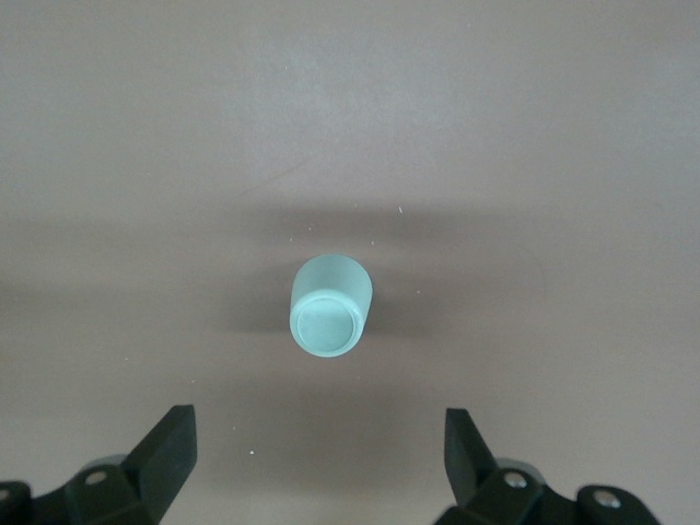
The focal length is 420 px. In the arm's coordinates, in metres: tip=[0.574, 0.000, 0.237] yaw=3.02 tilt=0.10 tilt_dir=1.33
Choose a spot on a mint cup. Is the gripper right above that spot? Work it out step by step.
Mint cup: pixel (329, 305)
Spot straight below the gripper: (338, 298)
Gap right in the image ≈ -0.007 m
Gap up in the image ≈ -0.006 m
Image right, in the arm's axes = (cos(yaw), sin(yaw)) = (cos(3.02), sin(3.02)) = (-0.993, 0.121)
Image up, in the arm's axes = (-sin(yaw), cos(yaw)) = (-0.121, -0.993)
Move = gap right × image right + gap up × image up = -0.007 × (-0.993, 0.121) + (-0.006) × (-0.121, -0.993) = (0.008, 0.005) m
Goal = tip + move = (0.574, 0.000) + (0.008, 0.005) = (0.582, 0.005) m
Length of the move = √(0.008² + 0.005²) = 0.009 m
Lined up (within 0.02 m)? 0.009 < 0.02, so yes
